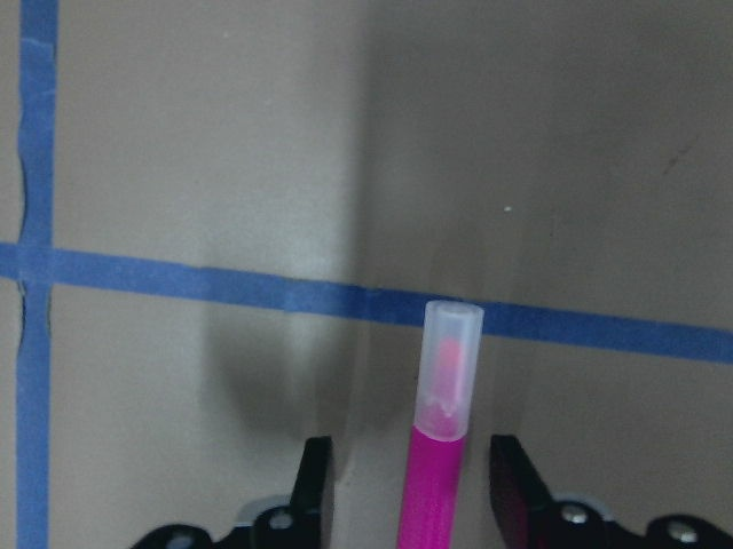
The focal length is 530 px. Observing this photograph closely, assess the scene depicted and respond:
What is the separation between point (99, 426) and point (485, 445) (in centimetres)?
11.4

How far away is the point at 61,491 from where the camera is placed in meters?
0.160

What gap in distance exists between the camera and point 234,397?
0.508ft

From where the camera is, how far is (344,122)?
0.463ft

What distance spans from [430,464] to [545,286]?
2.35 inches

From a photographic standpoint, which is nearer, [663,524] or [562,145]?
[663,524]

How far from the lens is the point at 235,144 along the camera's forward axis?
5.59 inches

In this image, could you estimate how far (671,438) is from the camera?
0.158 meters

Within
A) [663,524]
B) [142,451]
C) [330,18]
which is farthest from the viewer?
[142,451]

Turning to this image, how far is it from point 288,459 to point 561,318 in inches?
3.55

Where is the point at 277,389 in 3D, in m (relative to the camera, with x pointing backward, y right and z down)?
(-0.155, -0.027, 0.033)

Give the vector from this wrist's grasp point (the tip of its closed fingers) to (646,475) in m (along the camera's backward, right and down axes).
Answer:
(0.000, 0.071, 0.003)

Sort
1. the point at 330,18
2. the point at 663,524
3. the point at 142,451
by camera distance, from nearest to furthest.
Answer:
the point at 663,524, the point at 330,18, the point at 142,451

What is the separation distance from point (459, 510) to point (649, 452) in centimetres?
6.0

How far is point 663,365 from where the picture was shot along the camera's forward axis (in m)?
0.154

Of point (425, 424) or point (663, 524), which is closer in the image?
point (663, 524)

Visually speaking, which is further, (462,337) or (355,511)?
(355,511)

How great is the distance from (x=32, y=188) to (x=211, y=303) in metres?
0.057

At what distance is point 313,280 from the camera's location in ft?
0.488

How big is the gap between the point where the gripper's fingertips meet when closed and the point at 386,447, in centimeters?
1.0

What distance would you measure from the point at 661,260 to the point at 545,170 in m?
0.042

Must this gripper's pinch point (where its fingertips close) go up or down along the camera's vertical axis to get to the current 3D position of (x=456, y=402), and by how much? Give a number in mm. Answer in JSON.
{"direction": "up", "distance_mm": 24}

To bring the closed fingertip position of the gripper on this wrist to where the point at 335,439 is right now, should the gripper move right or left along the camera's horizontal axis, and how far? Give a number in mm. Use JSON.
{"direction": "left", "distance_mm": 23}

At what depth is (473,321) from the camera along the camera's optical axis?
139 millimetres

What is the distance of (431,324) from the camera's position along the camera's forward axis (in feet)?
0.466

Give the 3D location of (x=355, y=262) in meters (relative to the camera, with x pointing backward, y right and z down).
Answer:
(-0.148, -0.004, -0.004)

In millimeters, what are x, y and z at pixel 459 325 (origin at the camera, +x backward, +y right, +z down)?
(-139, 24, 13)
